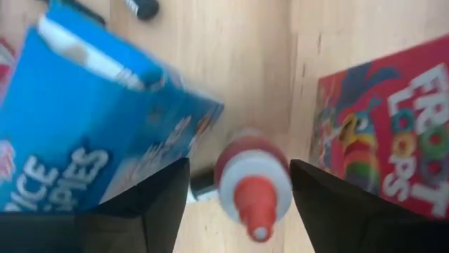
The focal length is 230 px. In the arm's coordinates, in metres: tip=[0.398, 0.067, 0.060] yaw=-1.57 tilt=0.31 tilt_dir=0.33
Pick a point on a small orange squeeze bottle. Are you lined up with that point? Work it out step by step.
Small orange squeeze bottle: pixel (252, 183)
Where the gripper would land: (244, 166)
Offset right in the image ≈ 0.003 m
Offset up in the image ≈ 0.001 m
Image right, in the arm's axes = (cos(yaw), sin(yaw)) = (cos(-1.57), sin(-1.57)) = (0.001, -1.000)
Image up, in the arm's axes = (-sin(yaw), cos(yaw)) = (1.000, 0.001)
Move = offset right × image right + offset up × image up = 0.003 × (0.001, -1.000) + 0.001 × (1.000, 0.001) = (0.001, -0.003) m
Target = tip + move = (0.398, 0.067) + (0.001, -0.003) = (0.399, 0.064) m
Distance to move = √(0.001² + (-0.003)²) = 0.003 m
Lined up (within 0.02 m)? 0.003 < 0.02, so yes
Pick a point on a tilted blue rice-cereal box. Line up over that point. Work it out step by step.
Tilted blue rice-cereal box: pixel (91, 126)
Where the gripper would land: (244, 166)
Offset right in the image ≈ -0.033 m
Offset up in the image ≈ 0.023 m
Image right, in the arm's axes = (cos(yaw), sin(yaw)) = (cos(-1.57), sin(-1.57)) = (0.001, -1.000)
Image up, in the arm's axes = (-sin(yaw), cos(yaw)) = (1.000, 0.001)
Move = offset right × image right + offset up × image up = -0.033 × (0.001, -1.000) + 0.023 × (1.000, 0.001) = (0.023, 0.033) m
Target = tip + move = (0.398, 0.067) + (0.023, 0.033) = (0.421, 0.100) m
Distance to move = √(0.023² + 0.033²) = 0.040 m
Already lined up (within 0.02 m)? 0.040 ≥ 0.02, so no
